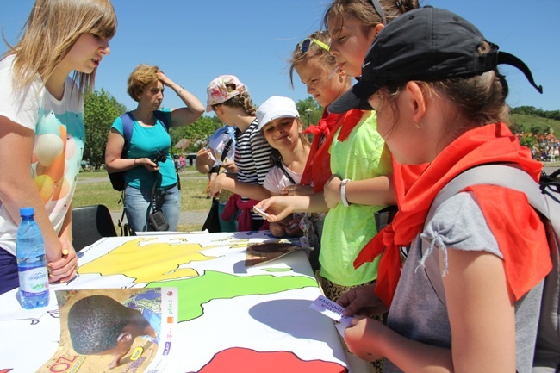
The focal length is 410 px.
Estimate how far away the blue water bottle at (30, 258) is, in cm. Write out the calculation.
Opposite edges: (27, 207), (36, 308)
Actual size ≈ 33.9 cm
Size in pixels = √((36 - 27)² + (308 - 207)²) = 101 px
Distance = focal length · actual size / size in pixels = 410 · 33.9 / 101 = 137.6 cm
